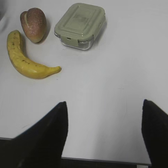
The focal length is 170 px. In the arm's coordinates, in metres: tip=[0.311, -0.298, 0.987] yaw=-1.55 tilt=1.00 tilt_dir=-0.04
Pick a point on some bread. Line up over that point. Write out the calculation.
Bread: pixel (34, 24)
Where the gripper would land: (91, 159)
Error right in the image ≈ -0.154 m
Error up in the image ≈ 0.314 m
Image right, in the arm's axes = (cos(yaw), sin(yaw)) = (cos(-1.55), sin(-1.55)) = (0.021, -1.000)
Image up, in the arm's axes = (-sin(yaw), cos(yaw)) = (1.000, 0.021)
Move = error right * image right + error up * image up = -0.154 * (0.021, -1.000) + 0.314 * (1.000, 0.021) = (0.311, 0.161) m
New position = tip + move = (0.311, -0.298) + (0.311, 0.161) = (0.622, -0.137) m
Length of the move = sqrt(0.311^2 + 0.161^2) = 0.350 m
Lined up already (within 0.02 m)? 0.350 >= 0.02, so no
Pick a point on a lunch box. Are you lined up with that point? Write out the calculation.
Lunch box: pixel (80, 24)
Where the gripper would land: (91, 159)
Error right in the image ≈ -0.038 m
Error up in the image ≈ 0.303 m
Image right, in the arm's axes = (cos(yaw), sin(yaw)) = (cos(-1.55), sin(-1.55)) = (0.021, -1.000)
Image up, in the arm's axes = (-sin(yaw), cos(yaw)) = (1.000, 0.021)
Move = error right * image right + error up * image up = -0.038 * (0.021, -1.000) + 0.303 * (1.000, 0.021) = (0.302, 0.044) m
New position = tip + move = (0.311, -0.298) + (0.302, 0.044) = (0.613, -0.254) m
Length of the move = sqrt(0.302^2 + 0.044^2) = 0.305 m
Lined up (within 0.02 m)? 0.305 >= 0.02, so no
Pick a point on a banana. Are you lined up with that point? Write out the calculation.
Banana: pixel (23, 59)
Where the gripper would land: (91, 159)
Error right in the image ≈ -0.160 m
Error up in the image ≈ 0.205 m
Image right, in the arm's axes = (cos(yaw), sin(yaw)) = (cos(-1.55), sin(-1.55)) = (0.021, -1.000)
Image up, in the arm's axes = (-sin(yaw), cos(yaw)) = (1.000, 0.021)
Move = error right * image right + error up * image up = -0.160 * (0.021, -1.000) + 0.205 * (1.000, 0.021) = (0.202, 0.164) m
New position = tip + move = (0.311, -0.298) + (0.202, 0.164) = (0.513, -0.134) m
Length of the move = sqrt(0.202^2 + 0.164^2) = 0.260 m
Lined up (within 0.02 m)? 0.260 >= 0.02, so no
